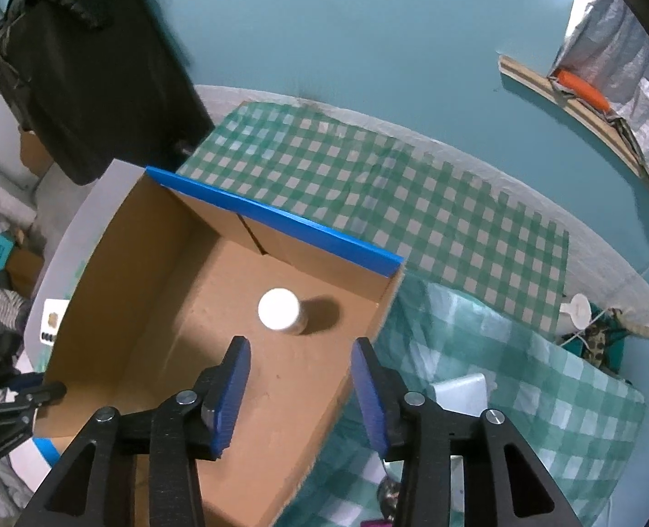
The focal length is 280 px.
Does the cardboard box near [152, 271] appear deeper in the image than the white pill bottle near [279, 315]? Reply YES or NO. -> YES.
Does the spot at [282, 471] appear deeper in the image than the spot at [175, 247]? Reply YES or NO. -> NO.
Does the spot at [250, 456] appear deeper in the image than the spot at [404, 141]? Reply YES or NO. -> NO.
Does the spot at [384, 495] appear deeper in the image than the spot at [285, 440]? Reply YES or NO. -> NO.
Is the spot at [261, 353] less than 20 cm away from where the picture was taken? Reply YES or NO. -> NO.
